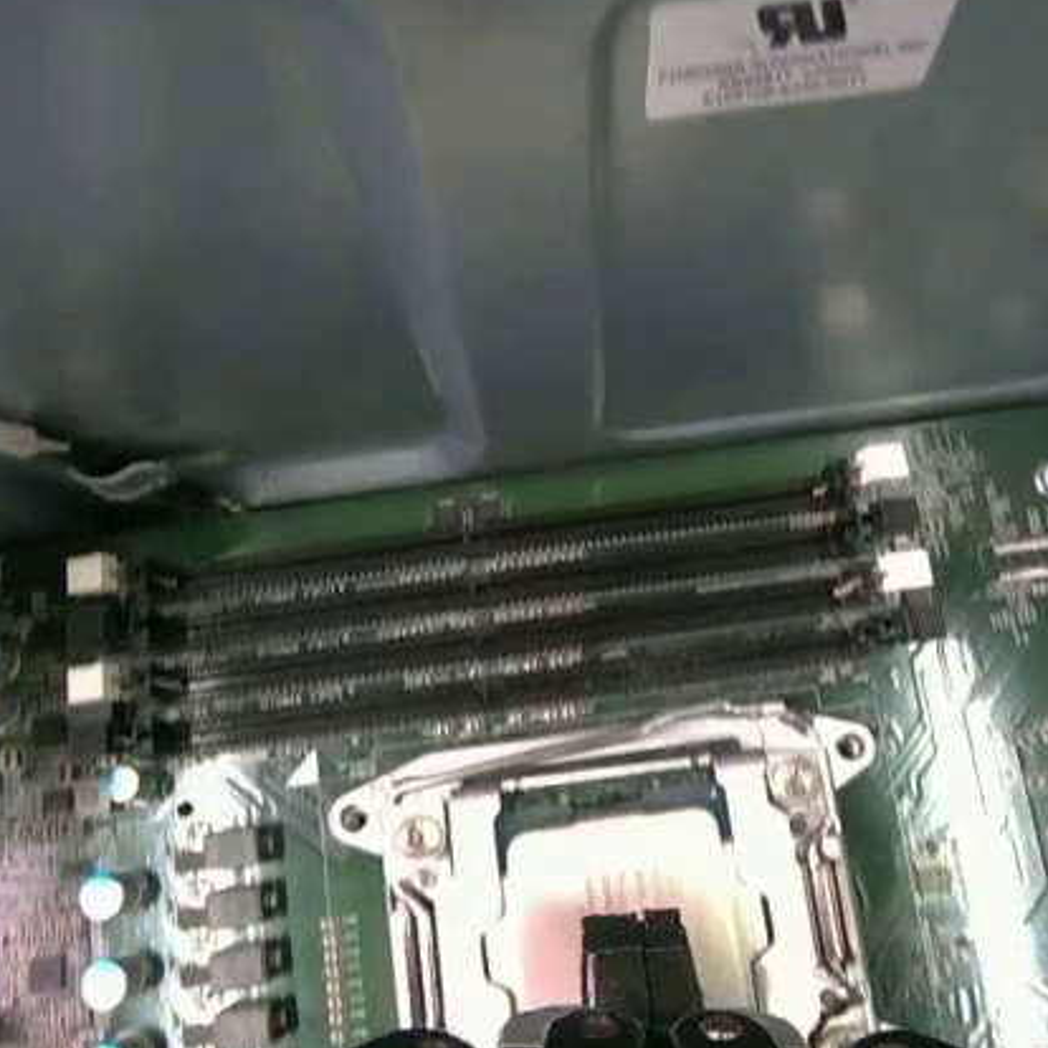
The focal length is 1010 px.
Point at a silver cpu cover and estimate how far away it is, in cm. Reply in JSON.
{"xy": [699, 811], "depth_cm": 18.0}
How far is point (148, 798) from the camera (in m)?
0.188
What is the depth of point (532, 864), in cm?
17.9
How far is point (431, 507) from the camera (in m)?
0.201
